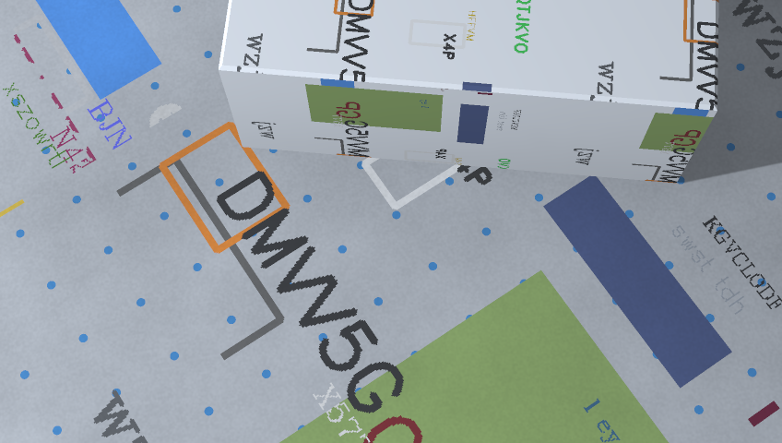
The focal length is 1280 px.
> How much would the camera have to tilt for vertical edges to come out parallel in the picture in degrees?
71
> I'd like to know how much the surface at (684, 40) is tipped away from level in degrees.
0
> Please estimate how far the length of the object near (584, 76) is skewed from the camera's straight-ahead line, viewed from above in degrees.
83
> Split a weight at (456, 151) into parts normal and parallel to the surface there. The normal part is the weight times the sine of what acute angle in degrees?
0
